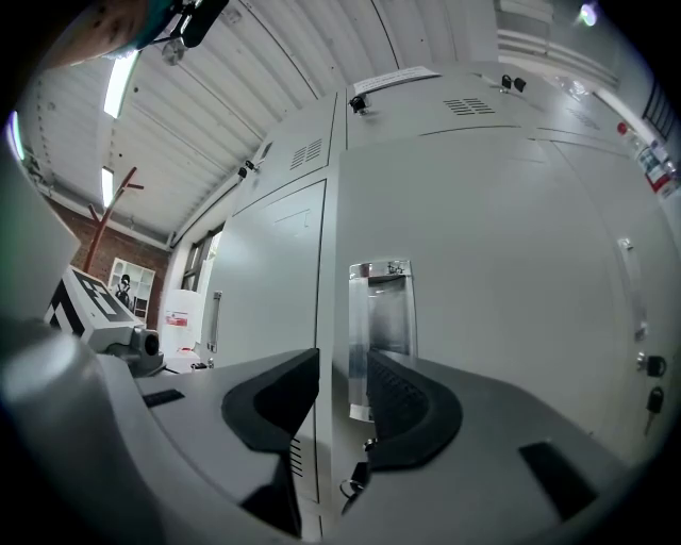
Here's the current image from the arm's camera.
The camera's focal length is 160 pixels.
[request] I need to know which is nearer the camera, the handle seen at (381,309) or the point at (241,332). Tell me briefly.
[reply] Should be the handle seen at (381,309).
[request] For the log: distance between the point at (445,317) and the handle seen at (381,309) (meters)? Tell me briefly.
[reply] 0.053 m
[request] depth of the point at (218,282)
Measure in meters. Tell me briefly.
[reply] Its depth is about 0.263 m.
[request] How far is the point at (226,292) from where the picture was taken (meters)? Tell me briefly.
[reply] Roughly 0.240 m from the viewpoint.
[request] What is the Euclidean distance between the point at (218,282) and the point at (221,198) (meters)? Tell me briefly.
[reply] It's about 2.277 m.
[request] How far into the scene is the point at (221,198), counting from the camera (meters)? Tell me briefly.
[reply] I'd say 1.759 m.
[request] which one closer to camera, the point at (205,249) or the point at (470,294)? Tell me briefly.
[reply] The point at (470,294), it seems.
[request] What is the distance between the point at (470,294) and the point at (226,292), measured point to point (meters)? Tell me briefly.
[reply] 0.331 m or so.
